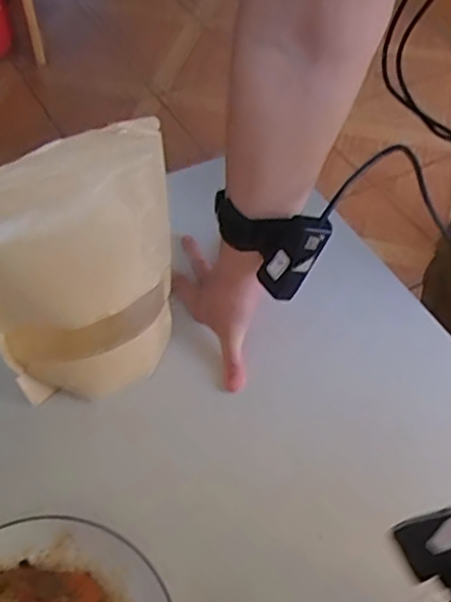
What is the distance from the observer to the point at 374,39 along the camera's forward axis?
381 millimetres

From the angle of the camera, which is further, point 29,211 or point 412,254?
point 412,254

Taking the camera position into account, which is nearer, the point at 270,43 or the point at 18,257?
the point at 270,43

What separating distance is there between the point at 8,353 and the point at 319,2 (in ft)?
1.137

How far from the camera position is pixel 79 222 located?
0.435 metres

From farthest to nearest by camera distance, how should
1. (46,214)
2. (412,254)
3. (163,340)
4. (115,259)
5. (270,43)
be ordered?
(412,254) > (163,340) > (115,259) > (46,214) > (270,43)

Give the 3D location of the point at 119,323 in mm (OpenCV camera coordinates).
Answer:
(-91, 20, 498)

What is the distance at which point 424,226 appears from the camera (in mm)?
1318

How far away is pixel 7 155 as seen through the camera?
1726mm

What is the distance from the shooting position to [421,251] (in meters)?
1.314

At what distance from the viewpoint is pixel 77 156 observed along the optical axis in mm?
405

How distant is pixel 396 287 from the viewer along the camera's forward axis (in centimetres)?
61.7

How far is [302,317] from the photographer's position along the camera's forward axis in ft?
2.016

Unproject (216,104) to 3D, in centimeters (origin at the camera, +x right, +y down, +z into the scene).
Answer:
(-2.9, -54.2, 171.7)

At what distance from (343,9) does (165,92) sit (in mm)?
1376

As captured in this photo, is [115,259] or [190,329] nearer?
[115,259]

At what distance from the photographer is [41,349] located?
48.6 centimetres

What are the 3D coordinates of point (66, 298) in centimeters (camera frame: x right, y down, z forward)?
(-12.6, -0.1, 46.0)

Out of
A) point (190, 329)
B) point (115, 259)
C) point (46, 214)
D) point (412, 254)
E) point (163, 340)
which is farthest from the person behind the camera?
point (412, 254)

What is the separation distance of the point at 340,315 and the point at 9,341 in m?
0.329

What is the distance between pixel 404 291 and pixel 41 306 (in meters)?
0.363

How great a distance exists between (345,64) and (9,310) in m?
0.294

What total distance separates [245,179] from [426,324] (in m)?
0.265
